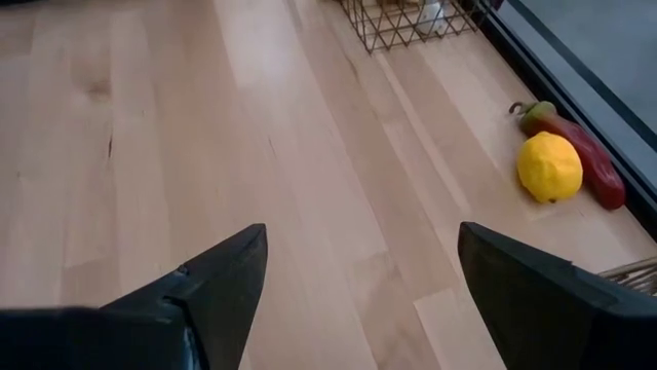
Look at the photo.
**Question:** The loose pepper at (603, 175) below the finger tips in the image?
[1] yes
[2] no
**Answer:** 2

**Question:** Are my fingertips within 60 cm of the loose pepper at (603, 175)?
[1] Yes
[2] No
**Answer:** 1

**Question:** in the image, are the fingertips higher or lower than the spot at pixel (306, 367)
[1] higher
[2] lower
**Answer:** 1

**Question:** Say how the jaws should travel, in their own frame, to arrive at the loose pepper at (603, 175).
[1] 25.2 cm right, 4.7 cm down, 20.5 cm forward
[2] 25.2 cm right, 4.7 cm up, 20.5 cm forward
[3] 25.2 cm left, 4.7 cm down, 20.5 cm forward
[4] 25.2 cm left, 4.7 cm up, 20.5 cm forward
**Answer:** 1

